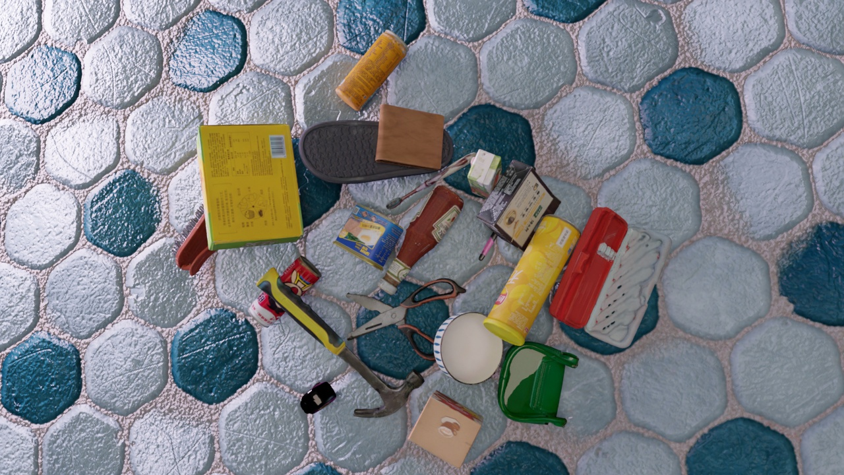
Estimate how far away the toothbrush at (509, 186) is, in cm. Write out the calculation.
Edge pixels: (526, 164), (478, 258)
Physical span across the line of sight ≈ 18.3 cm
Span in the image = sqrt((526 - 478)^2 + (258 - 164)^2) = 106 px
Focal length ≈ 610 px
Depth = focal length * physical span / span in the image = 610 * 18.3 / 106 = 105.3 cm
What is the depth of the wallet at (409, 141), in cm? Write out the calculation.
Edge pixels: (377, 132), (442, 142)
Physical span across the line of sight ≈ 11.3 cm
Span in the image = sqrt((442 - 377)^2 + (142 - 132)^2) = 66 px
Depth = focal length * physical span / span in the image = 610 * 11.3 / 66 = 104.4 cm
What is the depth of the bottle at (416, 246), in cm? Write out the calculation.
Edge pixels: (453, 192), (383, 290)
Physical span across the line of sight ≈ 20.9 cm
Span in the image = sqrt((453 - 383)^2 + (290 - 192)^2) = 120 px
Depth = focal length * physical span / span in the image = 610 * 20.9 / 120 = 106.2 cm
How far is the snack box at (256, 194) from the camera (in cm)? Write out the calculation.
Edge pixels: (249, 124), (249, 245)
Physical span across the line of sight ≈ 21.2 cm
Span in the image = 245 - 124 = 121 px
Depth = focal length * physical span / span in the image = 610 * 21.2 / 121 = 106.9 cm
